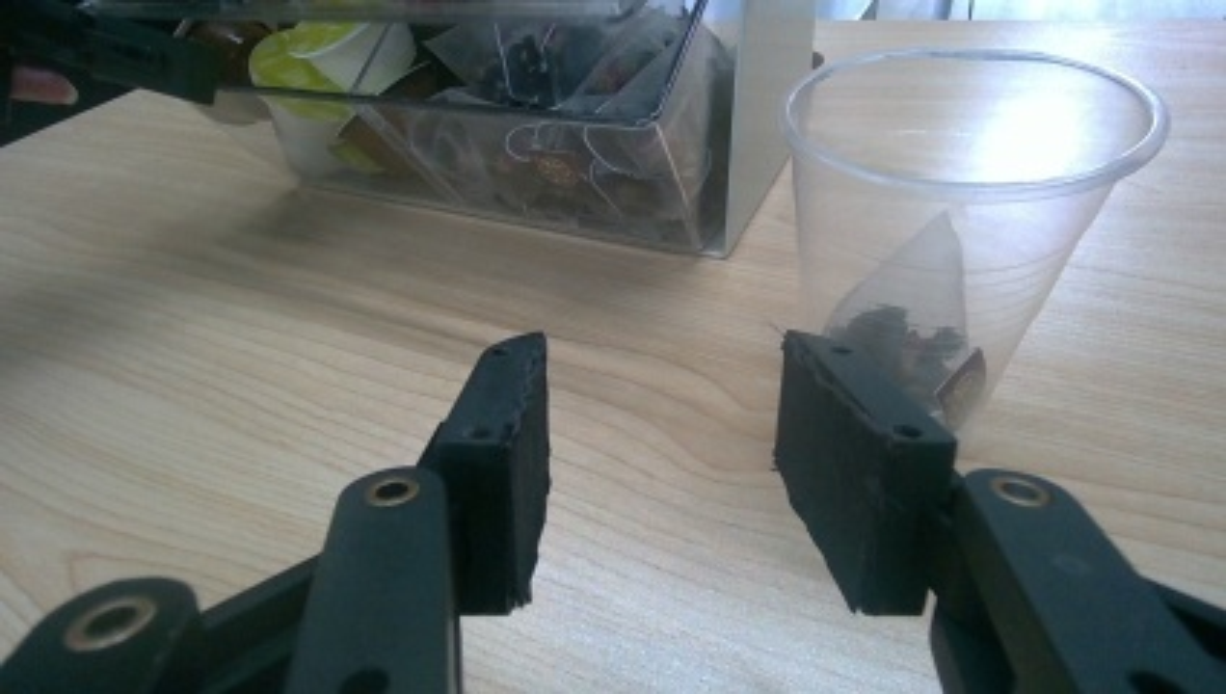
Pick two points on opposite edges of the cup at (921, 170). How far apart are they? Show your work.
Real size ≈ 6.9 cm
Edges: (796, 83), (1062, 268)
Size in pixels = √((1062 − 796)² + (268 − 83)²) = 324 px
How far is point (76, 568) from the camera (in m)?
0.19
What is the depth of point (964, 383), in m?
0.15
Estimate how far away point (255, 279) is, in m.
0.29
